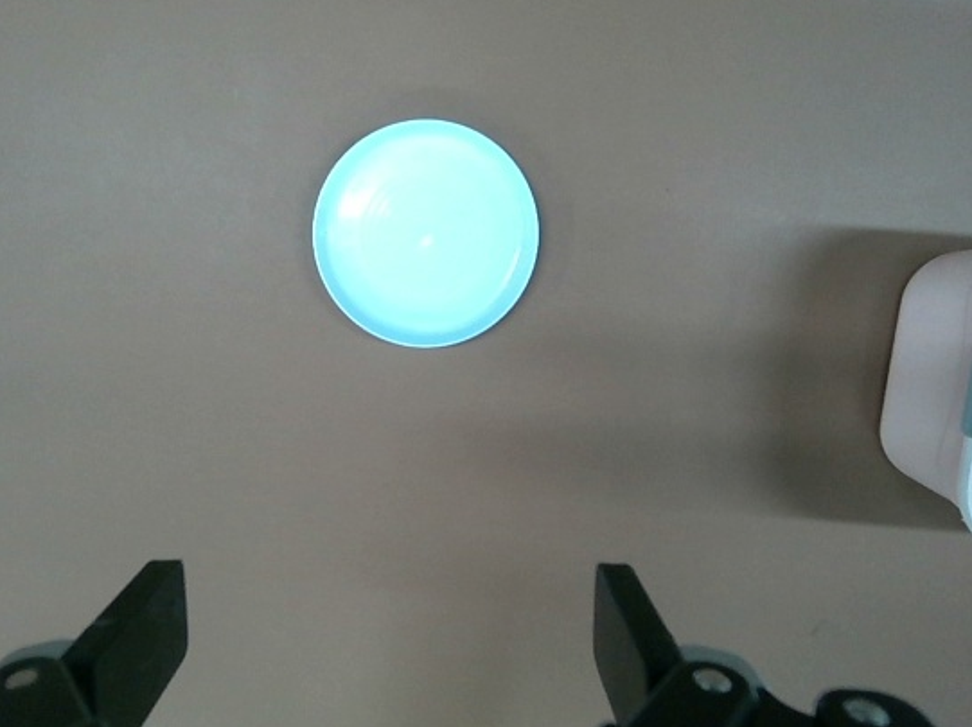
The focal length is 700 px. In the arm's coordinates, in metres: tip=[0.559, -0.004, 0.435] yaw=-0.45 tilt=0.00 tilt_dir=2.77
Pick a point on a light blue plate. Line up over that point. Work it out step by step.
Light blue plate: at (424, 225)
Going straight down, the gripper lands at: (424, 366)
Offset right in the picture ~ 0.003 m
Offset up in the picture ~ 0.120 m
Picture right, in the arm's axes = (cos(yaw), sin(yaw)) = (cos(-0.45), sin(-0.45)) = (0.900, -0.435)
Picture up, in the arm's axes = (-sin(yaw), cos(yaw)) = (0.435, 0.900)
Move = offset right * picture right + offset up * picture up = 0.003 * (0.900, -0.435) + 0.120 * (0.435, 0.900) = (0.055, 0.107) m
New position = tip + move = (0.559, -0.004) + (0.055, 0.107) = (0.614, 0.103) m
Distance to move = sqrt(0.055**2 + 0.107**2) = 0.120 m
Lined up already (within 0.02 m)? 0.120 >= 0.02, so no
